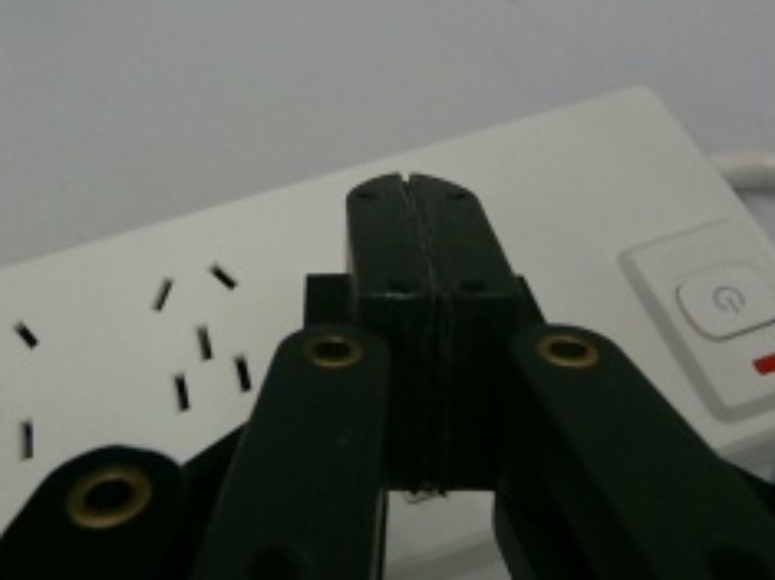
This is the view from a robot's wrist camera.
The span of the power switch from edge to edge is 1.8 cm.
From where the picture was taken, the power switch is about 14.0 cm away.
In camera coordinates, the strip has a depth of 14.9 cm.
